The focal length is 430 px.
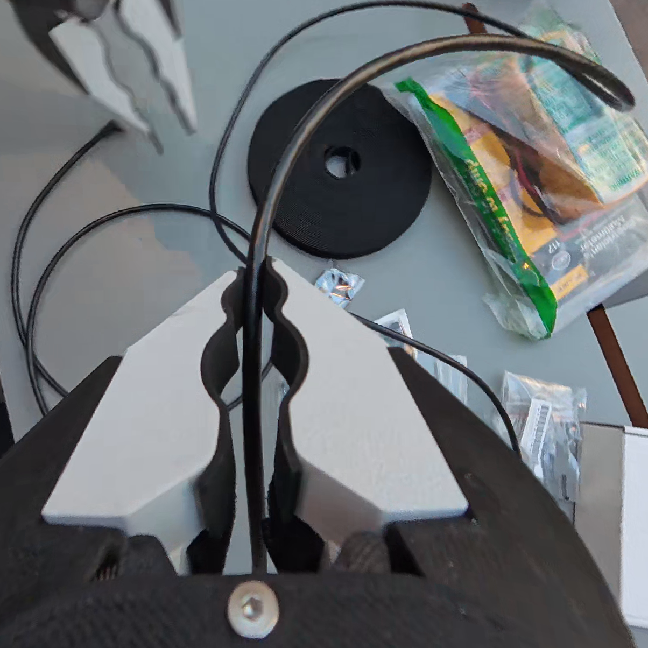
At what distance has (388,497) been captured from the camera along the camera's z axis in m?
0.070

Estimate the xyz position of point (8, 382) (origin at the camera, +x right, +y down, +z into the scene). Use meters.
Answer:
(-0.300, 0.055, 0.370)

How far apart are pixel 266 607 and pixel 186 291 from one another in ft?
1.283

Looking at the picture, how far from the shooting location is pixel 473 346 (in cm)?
46.8

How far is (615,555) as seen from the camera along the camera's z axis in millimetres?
420

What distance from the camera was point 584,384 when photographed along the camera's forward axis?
48.8 cm

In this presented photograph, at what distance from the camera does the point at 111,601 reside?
0.049 meters

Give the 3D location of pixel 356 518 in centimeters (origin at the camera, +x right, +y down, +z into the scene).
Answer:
(0.4, 2.9, 6.8)

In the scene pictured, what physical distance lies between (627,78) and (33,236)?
0.673m

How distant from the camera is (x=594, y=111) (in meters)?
0.424

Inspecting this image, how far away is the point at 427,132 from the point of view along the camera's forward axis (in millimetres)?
437

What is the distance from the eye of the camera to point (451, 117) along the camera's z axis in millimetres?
426

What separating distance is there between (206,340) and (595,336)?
1.638 feet

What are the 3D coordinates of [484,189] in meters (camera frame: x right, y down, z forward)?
(0.147, -0.131, 0.440)

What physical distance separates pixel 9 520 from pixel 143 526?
0.020 m

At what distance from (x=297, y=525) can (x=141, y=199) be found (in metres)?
0.343

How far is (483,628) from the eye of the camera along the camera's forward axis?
0.053 metres
